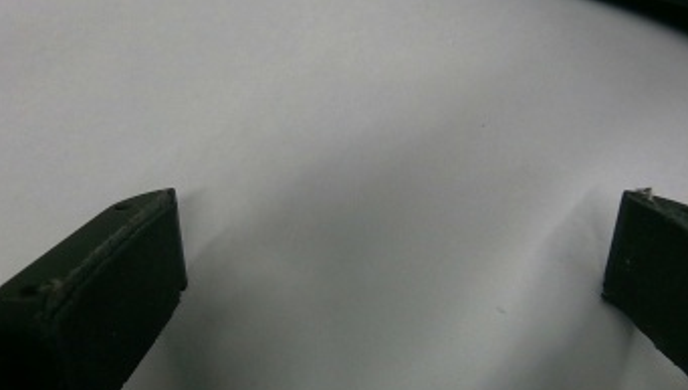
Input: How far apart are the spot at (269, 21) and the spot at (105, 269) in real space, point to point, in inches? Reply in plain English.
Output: Close to 3.9 in.
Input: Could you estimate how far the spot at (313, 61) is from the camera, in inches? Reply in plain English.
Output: The spot at (313, 61) sits about 5.1 in away.
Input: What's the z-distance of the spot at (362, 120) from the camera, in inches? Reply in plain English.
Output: Estimated at 4.8 in.
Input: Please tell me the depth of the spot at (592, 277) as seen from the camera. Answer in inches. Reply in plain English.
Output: 4.0 in.
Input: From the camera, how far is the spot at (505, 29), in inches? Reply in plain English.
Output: That's 5.1 in.
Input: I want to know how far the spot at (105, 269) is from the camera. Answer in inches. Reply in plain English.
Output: The spot at (105, 269) sits about 2.5 in away.
